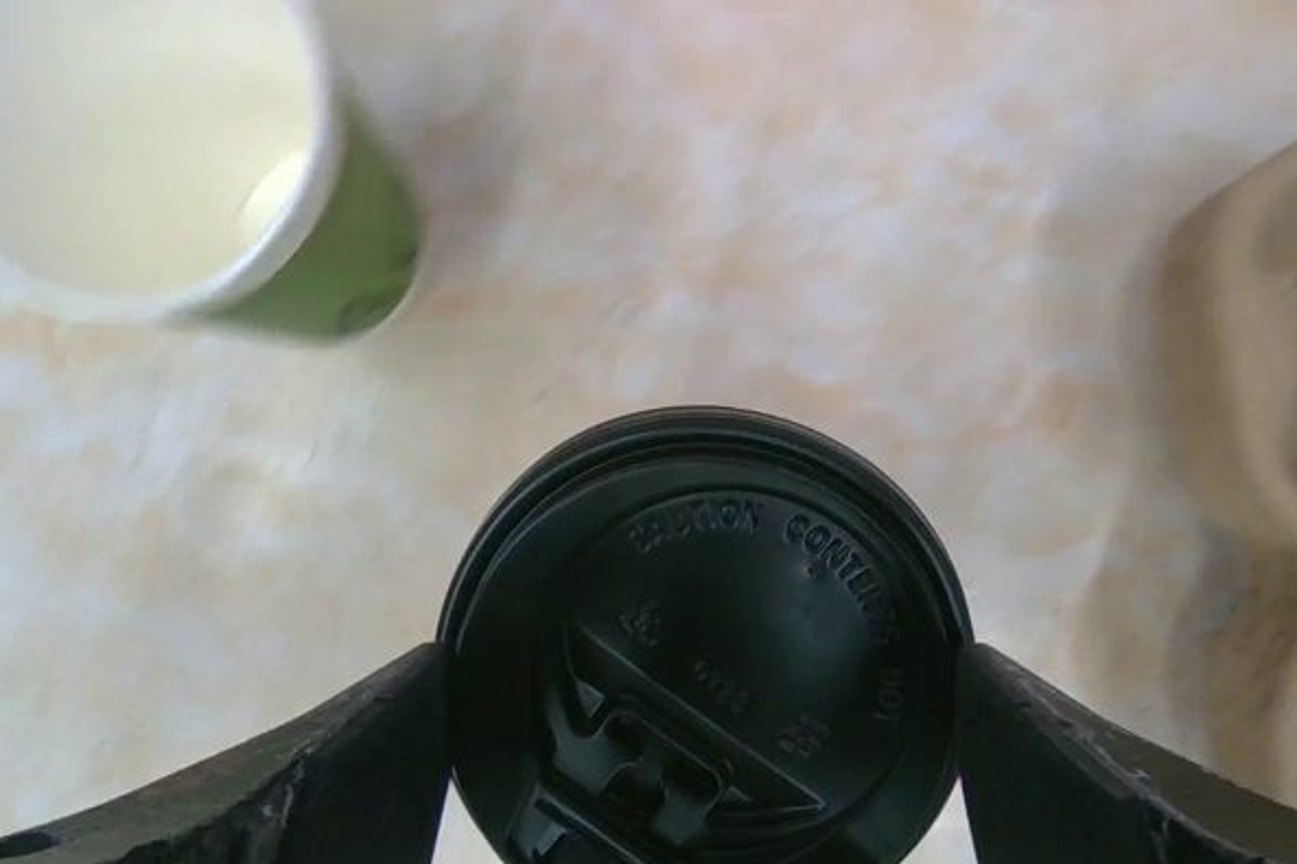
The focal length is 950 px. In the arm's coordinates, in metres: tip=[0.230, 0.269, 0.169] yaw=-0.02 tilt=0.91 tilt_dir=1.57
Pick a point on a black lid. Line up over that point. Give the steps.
Black lid: at (707, 617)
Where the gripper would land: (706, 661)
Error right in the picture ≈ 0.001 m
Error up in the picture ≈ 0.008 m
Picture right, in the arm's axes = (cos(yaw), sin(yaw)) = (cos(-0.02), sin(-0.02)) = (1.000, -0.020)
Picture up, in the arm's axes = (-sin(yaw), cos(yaw)) = (0.020, 1.000)
Move = error right × picture right + error up × picture up = 0.001 × (1.000, -0.020) + 0.008 × (0.020, 1.000) = (0.001, 0.008) m
New position = tip + move = (0.230, 0.269) + (0.001, 0.008) = (0.231, 0.277) m
Distance to move = √(0.001² + 0.008²) = 0.008 m
Lined up before moving (within 0.02 m)? 0.008 < 0.02, so yes
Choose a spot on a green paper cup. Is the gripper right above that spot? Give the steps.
Green paper cup: at (154, 180)
Where the gripper would land: (706, 661)
Error right in the picture ≈ -0.137 m
Error up in the picture ≈ 0.107 m
Picture right, in the arm's axes = (cos(yaw), sin(yaw)) = (cos(-0.02), sin(-0.02)) = (1.000, -0.020)
Picture up, in the arm's axes = (-sin(yaw), cos(yaw)) = (0.020, 1.000)
Move = error right × picture right + error up × picture up = -0.137 × (1.000, -0.020) + 0.107 × (0.020, 1.000) = (-0.135, 0.110) m
New position = tip + move = (0.230, 0.269) + (-0.135, 0.110) = (0.095, 0.379) m
Distance to move = √((-0.135)² + 0.110²) = 0.174 m
Lined up (within 0.02 m)? 0.174 ≥ 0.02, so no
